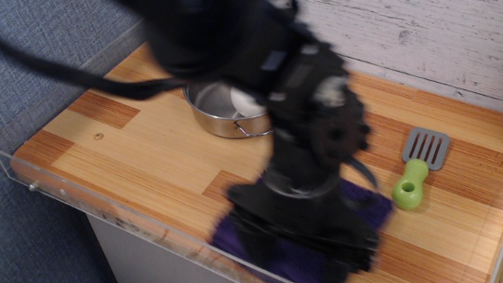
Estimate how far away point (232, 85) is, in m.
0.22
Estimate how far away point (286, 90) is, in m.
0.23
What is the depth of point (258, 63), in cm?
21.7
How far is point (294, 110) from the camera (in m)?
0.24
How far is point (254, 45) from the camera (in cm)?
21.0
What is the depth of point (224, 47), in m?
0.18
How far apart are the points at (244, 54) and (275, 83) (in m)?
0.02
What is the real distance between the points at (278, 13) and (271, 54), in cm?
1.6
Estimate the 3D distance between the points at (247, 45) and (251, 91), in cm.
3.6
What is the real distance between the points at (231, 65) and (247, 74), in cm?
1.1
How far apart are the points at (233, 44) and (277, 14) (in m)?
0.04
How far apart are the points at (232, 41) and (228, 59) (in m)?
0.006
